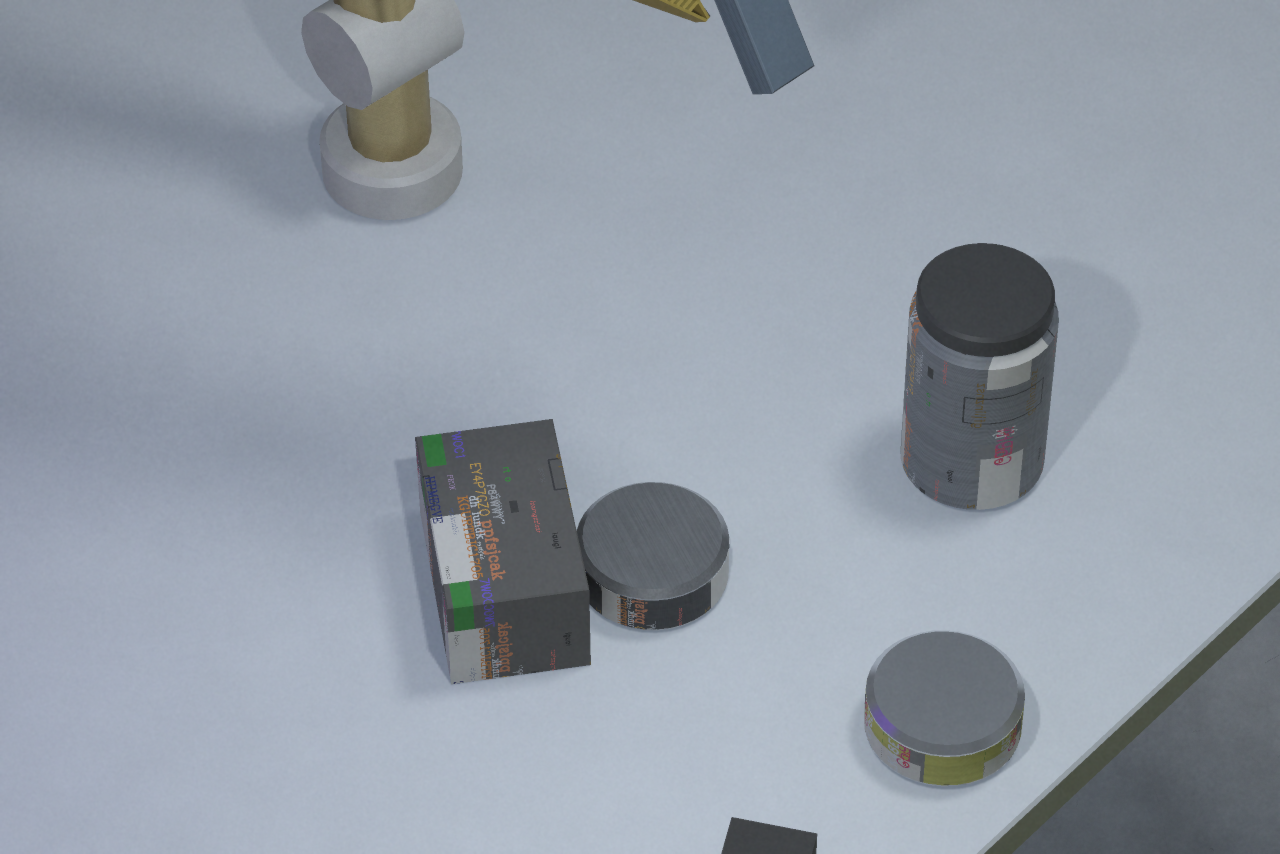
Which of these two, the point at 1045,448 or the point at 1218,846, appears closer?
the point at 1045,448

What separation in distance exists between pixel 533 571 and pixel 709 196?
37.0 centimetres

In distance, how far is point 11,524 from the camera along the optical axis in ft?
7.61

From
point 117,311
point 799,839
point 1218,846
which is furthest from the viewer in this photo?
point 1218,846

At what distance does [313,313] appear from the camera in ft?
7.96

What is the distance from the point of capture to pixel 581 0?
102.68 inches

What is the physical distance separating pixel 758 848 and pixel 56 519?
473mm

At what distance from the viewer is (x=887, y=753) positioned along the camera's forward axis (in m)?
2.19

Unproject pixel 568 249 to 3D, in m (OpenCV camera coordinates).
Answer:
(-0.043, -0.106, 2.461)

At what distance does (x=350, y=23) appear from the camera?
2.38 metres

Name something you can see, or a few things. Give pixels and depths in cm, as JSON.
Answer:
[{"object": "jar", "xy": [979, 376], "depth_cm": 223.2}, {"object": "box", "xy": [503, 551], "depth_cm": 221.7}]

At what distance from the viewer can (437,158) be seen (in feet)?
8.08

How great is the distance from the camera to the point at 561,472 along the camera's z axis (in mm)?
2255

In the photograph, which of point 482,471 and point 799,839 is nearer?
point 799,839

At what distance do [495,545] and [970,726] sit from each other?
0.898 feet

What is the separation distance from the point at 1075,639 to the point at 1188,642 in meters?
0.06

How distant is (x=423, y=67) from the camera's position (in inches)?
94.94

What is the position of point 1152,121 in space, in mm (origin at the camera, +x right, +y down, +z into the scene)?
(316, -188, 2532)
